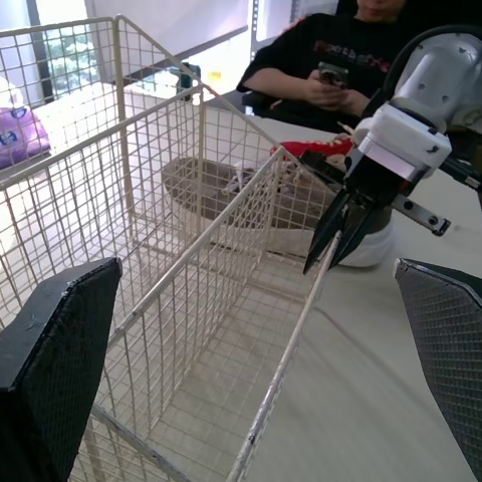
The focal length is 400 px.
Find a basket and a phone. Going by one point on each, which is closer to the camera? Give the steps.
Basket: at (213, 306), depth ≈ 34.8 cm
Phone: at (331, 74), depth ≈ 96.5 cm
Comparison: 34.8 < 96.5
Answer: basket
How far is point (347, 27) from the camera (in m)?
1.156
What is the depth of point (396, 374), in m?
0.330
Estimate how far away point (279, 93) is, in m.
1.109
